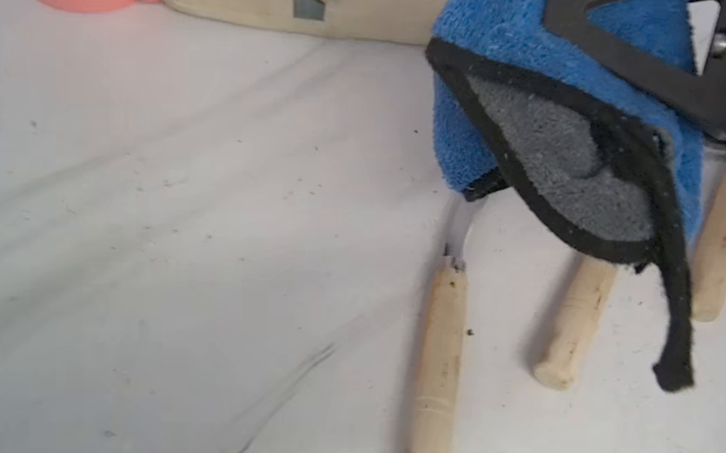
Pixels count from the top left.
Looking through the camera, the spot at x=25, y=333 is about 309 millimeters away.
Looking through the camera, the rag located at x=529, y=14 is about 207 millimeters away.
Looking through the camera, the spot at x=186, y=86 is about 399 millimeters away.
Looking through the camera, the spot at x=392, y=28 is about 434 millimeters away.
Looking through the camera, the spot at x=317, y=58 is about 427 millimeters away.
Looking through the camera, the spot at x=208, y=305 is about 327 millimeters away.
